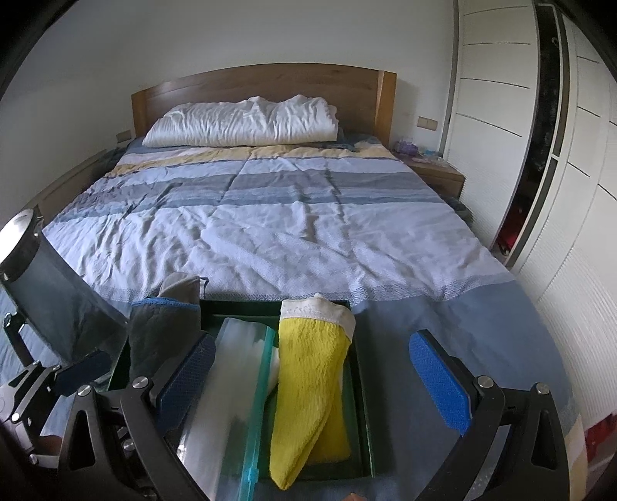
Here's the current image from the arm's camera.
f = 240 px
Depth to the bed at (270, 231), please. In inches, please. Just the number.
18.3
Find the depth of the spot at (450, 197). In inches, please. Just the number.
52.8
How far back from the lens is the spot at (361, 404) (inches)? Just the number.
8.1
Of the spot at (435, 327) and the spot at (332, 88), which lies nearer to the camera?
spot at (435, 327)
